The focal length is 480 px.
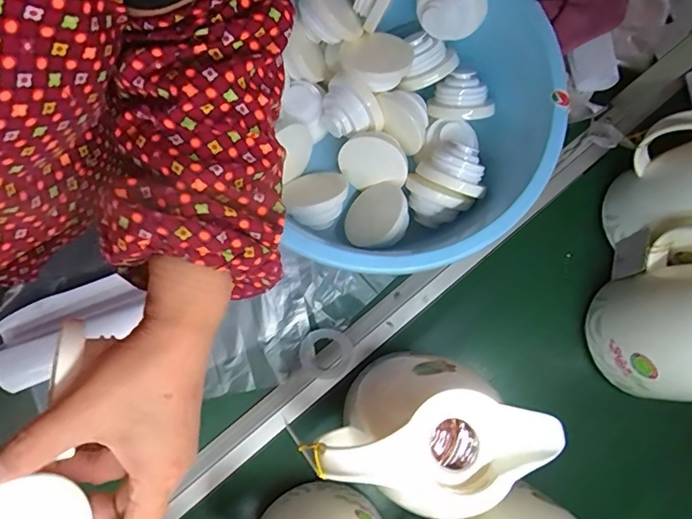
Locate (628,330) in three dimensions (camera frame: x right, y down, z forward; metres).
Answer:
(0.307, 0.077, 0.517)

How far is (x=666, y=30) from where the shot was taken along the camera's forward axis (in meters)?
0.57

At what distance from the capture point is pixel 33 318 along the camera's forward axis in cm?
52.9

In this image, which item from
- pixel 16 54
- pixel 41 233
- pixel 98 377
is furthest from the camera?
pixel 41 233

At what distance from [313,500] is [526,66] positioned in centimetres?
49.7

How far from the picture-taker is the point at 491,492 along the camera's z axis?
1.180 feet

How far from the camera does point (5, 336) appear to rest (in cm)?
53.1

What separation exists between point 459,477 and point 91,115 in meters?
0.36

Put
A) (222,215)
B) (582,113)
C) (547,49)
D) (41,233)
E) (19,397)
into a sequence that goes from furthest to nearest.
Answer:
(582,113)
(19,397)
(547,49)
(41,233)
(222,215)

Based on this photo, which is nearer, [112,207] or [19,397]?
[112,207]

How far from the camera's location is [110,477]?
29.6 centimetres

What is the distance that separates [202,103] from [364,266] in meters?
0.22

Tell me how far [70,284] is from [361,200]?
34.8 centimetres

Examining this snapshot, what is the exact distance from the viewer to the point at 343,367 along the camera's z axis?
0.55 meters

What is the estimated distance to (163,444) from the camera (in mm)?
261

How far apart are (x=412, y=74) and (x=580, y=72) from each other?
212mm

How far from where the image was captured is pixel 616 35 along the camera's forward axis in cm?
55.5

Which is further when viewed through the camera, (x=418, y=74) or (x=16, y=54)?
(x=418, y=74)

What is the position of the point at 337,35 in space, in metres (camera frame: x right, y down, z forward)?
(-0.009, -0.234, 0.497)

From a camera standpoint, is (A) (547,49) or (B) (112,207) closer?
(B) (112,207)

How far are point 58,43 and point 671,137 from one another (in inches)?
21.10

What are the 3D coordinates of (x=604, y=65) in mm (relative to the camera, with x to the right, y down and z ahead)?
(298, -224, 549)

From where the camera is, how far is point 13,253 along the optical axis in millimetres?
324
